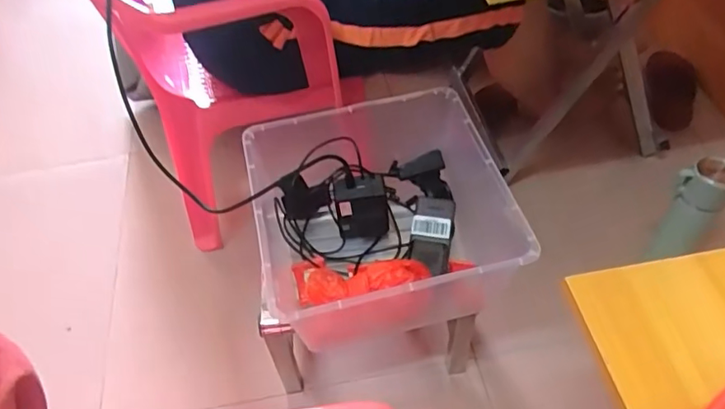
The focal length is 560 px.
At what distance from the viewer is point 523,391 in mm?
903

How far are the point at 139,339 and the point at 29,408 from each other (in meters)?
0.994

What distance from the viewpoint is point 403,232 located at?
807 millimetres

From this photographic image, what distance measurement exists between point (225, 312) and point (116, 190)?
38.5cm

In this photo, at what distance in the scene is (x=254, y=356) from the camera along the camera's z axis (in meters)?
1.105

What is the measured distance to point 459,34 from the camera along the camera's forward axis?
83.9 cm

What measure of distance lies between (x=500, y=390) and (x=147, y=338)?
2.352ft

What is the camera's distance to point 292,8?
0.690 m

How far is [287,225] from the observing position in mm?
830

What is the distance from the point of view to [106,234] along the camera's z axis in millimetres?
1223

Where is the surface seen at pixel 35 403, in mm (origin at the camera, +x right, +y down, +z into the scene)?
(-142, 86, 244)

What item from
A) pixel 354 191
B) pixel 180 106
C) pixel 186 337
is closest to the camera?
pixel 354 191

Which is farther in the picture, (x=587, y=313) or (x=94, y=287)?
(x=94, y=287)

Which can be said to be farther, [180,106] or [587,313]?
[180,106]

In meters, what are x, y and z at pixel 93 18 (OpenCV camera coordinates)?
(-0.890, -0.615, 1.859)

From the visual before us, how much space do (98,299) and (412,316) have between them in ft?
2.788

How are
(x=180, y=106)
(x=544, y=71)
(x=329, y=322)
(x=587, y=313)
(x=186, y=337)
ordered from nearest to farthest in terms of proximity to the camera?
(x=587, y=313) < (x=329, y=322) < (x=180, y=106) < (x=186, y=337) < (x=544, y=71)

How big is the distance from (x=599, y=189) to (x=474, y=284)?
0.642 m

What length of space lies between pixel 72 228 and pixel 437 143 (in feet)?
2.798

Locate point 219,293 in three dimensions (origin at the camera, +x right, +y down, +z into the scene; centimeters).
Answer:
(-28.0, 17.4, 110.1)

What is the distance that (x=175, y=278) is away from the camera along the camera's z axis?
1136 mm

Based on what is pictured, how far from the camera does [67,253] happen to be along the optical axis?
125.3 centimetres

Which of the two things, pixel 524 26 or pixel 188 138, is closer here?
pixel 188 138
